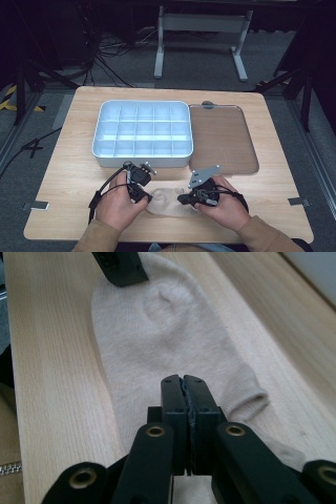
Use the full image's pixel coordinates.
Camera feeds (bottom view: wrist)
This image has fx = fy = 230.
Query: How far off is the spot at pixel (0,296) from whoever took this picture?
Result: About 43.8 inches
Query: At what distance from the camera does the spot at pixel (143,414) appear?
Result: About 5.4 inches
Query: Camera-to-sock seen at (165,341) range?
Result: About 6.0 inches
